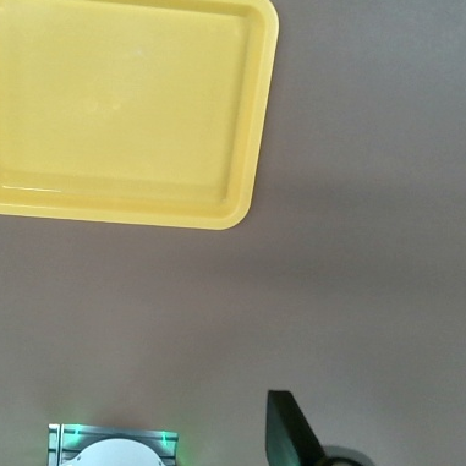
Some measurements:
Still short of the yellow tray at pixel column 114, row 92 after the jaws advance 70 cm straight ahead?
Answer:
Nope.
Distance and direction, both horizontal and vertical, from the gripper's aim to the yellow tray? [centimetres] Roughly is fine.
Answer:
left 4, up 17
